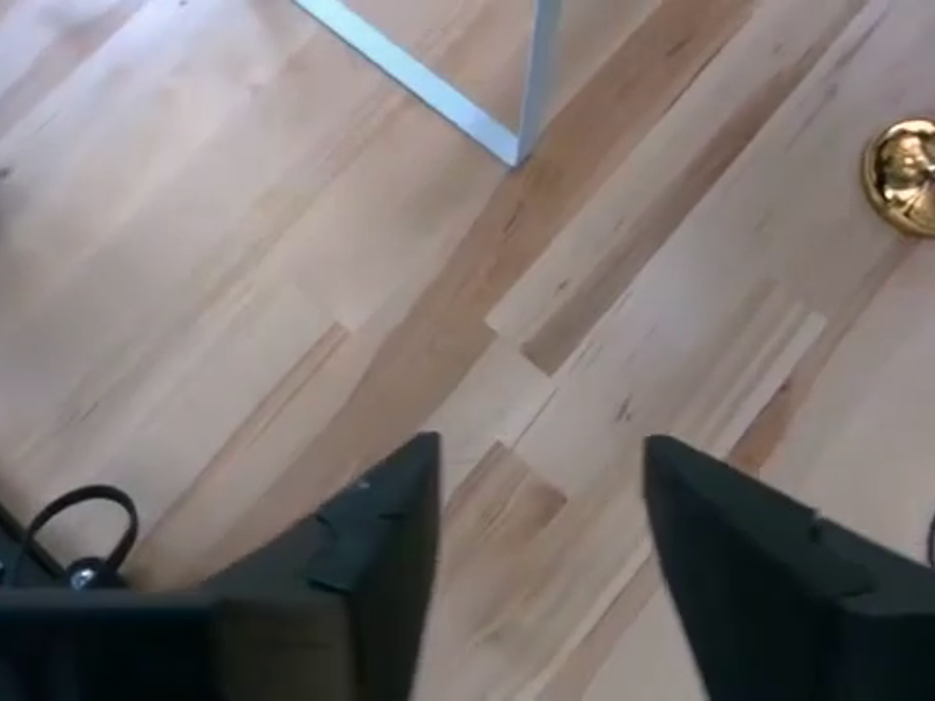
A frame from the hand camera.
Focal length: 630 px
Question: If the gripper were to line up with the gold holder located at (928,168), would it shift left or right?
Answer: Right

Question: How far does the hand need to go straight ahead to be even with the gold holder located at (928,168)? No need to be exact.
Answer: 9 in

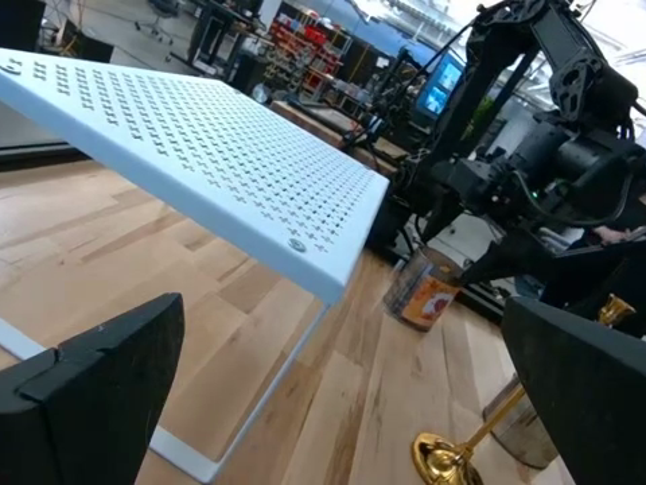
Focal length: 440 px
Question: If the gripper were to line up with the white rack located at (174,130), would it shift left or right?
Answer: Left

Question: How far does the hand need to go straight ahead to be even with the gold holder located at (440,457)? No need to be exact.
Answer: 7 in

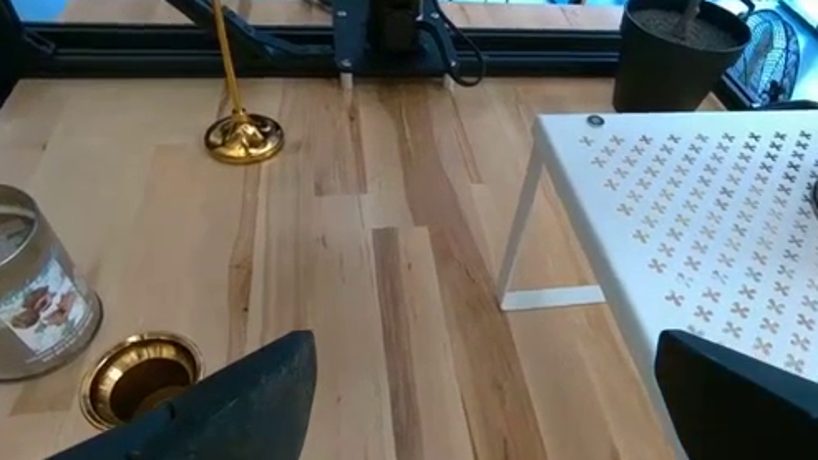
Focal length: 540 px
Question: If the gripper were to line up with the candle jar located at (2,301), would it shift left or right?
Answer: Left

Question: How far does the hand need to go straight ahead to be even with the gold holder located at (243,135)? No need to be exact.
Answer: 15 in

